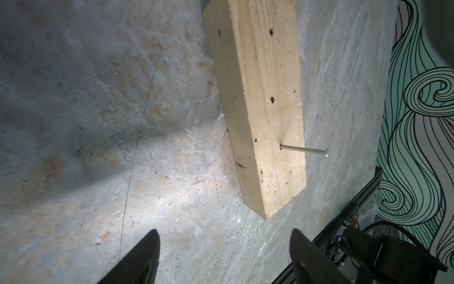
Looking at the image, is the wooden block seen at (x=258, y=98) situated on the gripper's left or right?
right
Along the approach direction, how far must the gripper still advance to reach the wooden block seen at (x=258, y=98) in m? Roughly is fine. Just the number.
0.08
